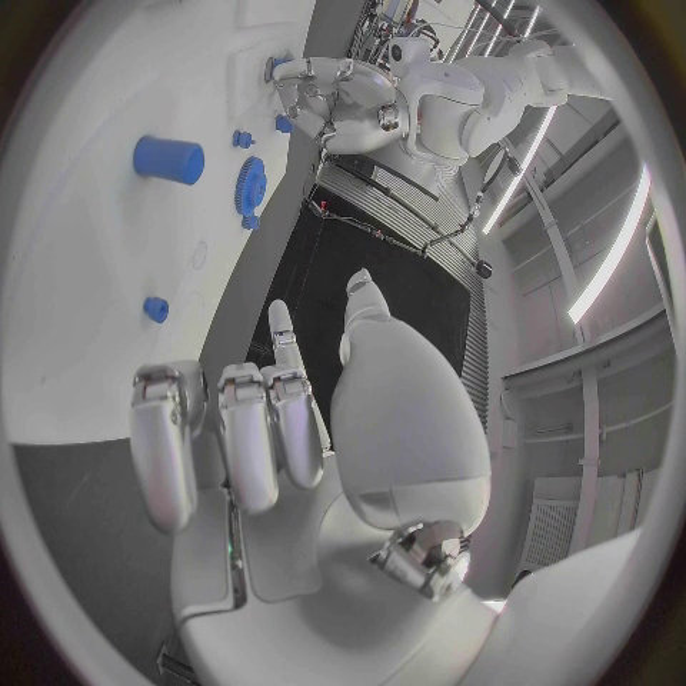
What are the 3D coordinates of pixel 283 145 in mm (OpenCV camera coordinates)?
(-88, -263, 246)

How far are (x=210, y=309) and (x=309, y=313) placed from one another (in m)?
0.709

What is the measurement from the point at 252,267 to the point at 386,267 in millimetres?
876

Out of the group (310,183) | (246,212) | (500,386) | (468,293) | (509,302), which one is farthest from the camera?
(509,302)

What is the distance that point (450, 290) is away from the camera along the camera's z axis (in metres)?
1.198

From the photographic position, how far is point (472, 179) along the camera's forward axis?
2353mm

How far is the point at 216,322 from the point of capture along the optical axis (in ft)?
0.812

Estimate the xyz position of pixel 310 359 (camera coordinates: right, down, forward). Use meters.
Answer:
(-0.123, 0.059, 0.902)

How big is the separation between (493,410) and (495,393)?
0.136 meters

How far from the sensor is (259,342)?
0.807m

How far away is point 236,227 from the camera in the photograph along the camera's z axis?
0.213m

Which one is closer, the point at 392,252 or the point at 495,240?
the point at 392,252

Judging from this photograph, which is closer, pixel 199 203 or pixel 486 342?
pixel 199 203

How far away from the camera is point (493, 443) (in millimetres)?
1370

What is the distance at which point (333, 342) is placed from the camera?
93.8cm

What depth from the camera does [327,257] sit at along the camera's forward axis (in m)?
0.961

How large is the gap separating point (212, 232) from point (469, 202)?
10.927 ft

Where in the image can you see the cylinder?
(170, 159)

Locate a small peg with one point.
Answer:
[156, 306]
